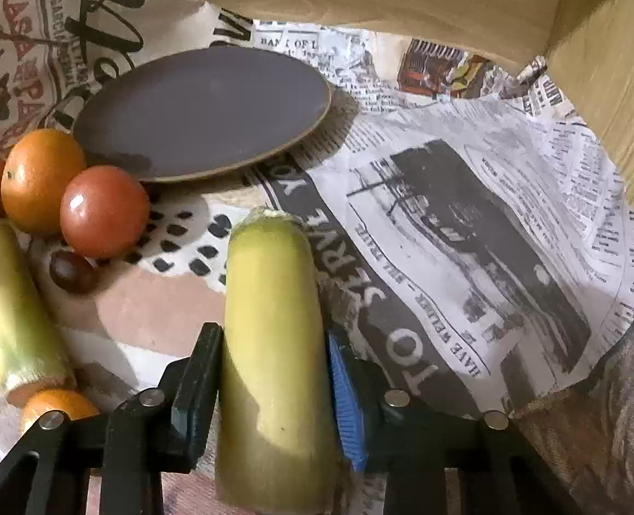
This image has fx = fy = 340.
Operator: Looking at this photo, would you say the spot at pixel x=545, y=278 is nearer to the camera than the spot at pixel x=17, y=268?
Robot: No
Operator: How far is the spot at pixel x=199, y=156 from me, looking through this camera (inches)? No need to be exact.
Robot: Roughly 7in from the viewpoint.
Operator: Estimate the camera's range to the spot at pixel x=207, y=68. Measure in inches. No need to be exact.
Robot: Roughly 10in from the viewpoint.
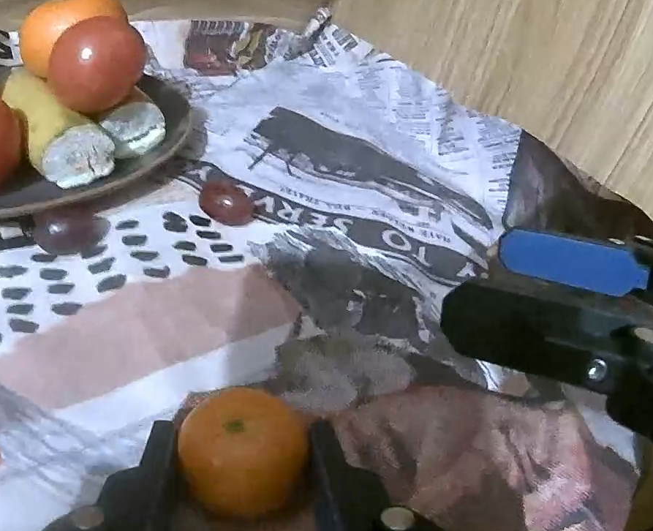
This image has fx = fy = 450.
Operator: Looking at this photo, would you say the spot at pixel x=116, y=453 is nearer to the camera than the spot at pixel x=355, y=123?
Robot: Yes
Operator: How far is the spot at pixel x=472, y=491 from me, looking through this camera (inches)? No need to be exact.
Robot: Roughly 5in from the viewpoint.
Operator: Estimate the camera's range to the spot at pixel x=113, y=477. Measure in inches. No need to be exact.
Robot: Roughly 3in from the viewpoint.
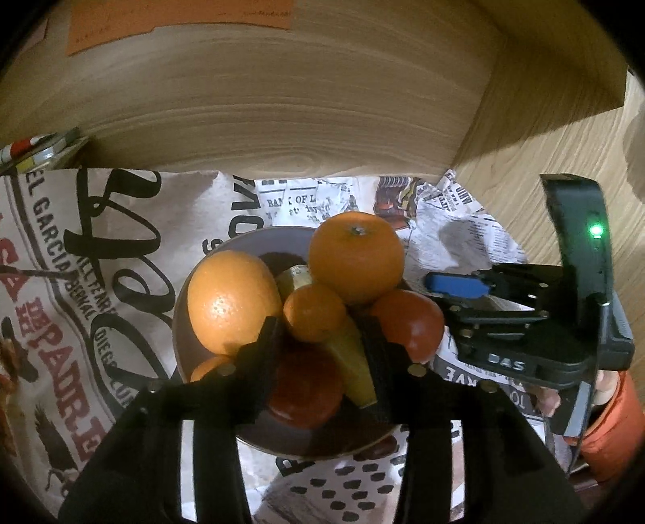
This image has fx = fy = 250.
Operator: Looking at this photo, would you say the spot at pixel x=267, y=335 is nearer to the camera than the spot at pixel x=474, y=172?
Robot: Yes
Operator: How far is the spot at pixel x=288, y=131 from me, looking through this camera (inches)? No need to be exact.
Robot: Roughly 9in from the viewpoint.
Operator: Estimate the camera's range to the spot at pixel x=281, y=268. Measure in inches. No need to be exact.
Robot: Roughly 8in from the viewpoint.
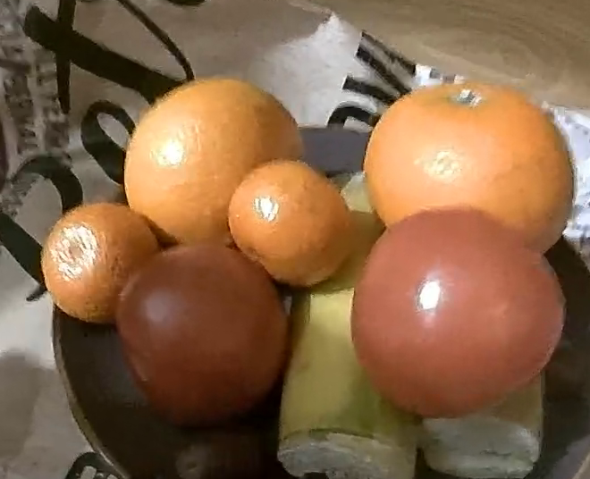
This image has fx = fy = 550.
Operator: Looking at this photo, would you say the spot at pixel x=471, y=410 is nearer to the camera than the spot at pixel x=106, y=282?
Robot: Yes
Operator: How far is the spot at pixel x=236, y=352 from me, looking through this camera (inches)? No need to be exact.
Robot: Roughly 5in from the viewpoint.
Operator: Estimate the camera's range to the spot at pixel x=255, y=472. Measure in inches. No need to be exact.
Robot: Roughly 5in from the viewpoint.
